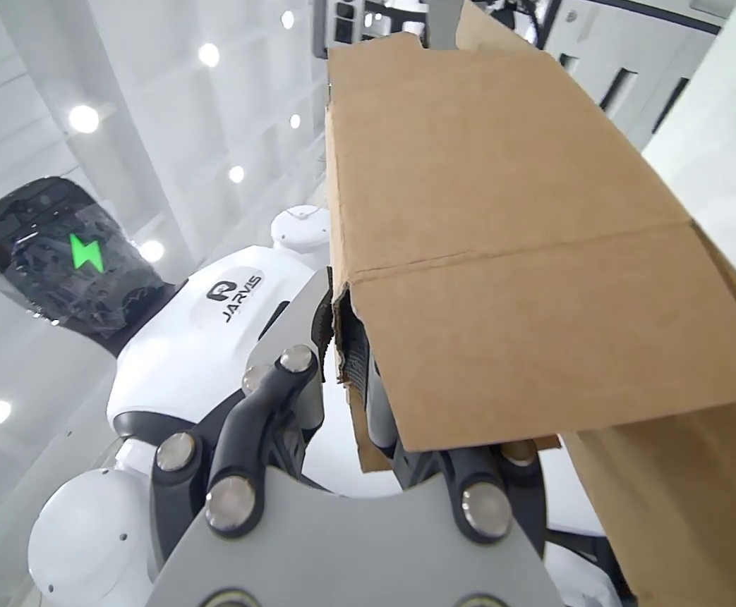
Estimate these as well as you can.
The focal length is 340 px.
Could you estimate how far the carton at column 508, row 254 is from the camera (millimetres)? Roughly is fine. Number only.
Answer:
78
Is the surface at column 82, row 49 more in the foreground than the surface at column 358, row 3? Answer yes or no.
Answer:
no
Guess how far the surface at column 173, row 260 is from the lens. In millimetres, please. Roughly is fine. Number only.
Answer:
4497
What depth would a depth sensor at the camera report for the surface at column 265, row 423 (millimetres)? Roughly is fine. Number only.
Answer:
74
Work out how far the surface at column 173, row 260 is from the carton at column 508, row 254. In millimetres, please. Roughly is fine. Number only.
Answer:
5196
